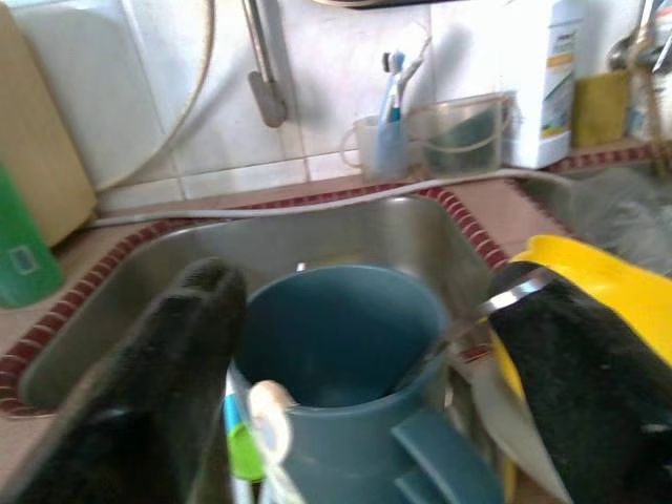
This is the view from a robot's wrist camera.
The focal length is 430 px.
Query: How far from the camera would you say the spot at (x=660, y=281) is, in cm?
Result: roughly 20.3 centimeters
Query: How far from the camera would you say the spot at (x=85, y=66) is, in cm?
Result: roughly 54.8 centimeters
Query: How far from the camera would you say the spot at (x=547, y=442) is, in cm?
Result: roughly 7.7 centimeters
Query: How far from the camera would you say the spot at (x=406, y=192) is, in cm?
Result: roughly 53.4 centimeters
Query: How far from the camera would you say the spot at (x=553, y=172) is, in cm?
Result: roughly 54.2 centimeters
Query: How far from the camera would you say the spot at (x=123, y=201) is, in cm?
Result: roughly 63.0 centimeters
